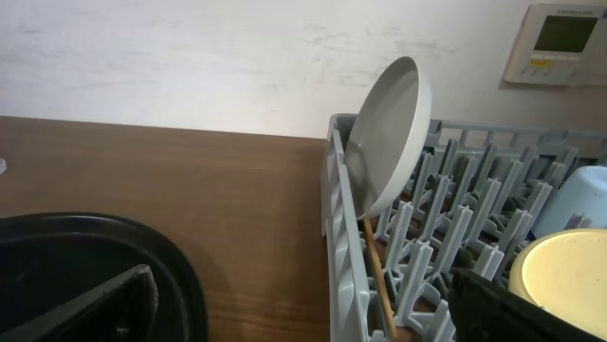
the plate @ column 384, row 146 offset from gripper (L/R): right 9.4 cm
remaining stroke from the gripper tips to the plate @ column 384, row 146: 26.2 cm
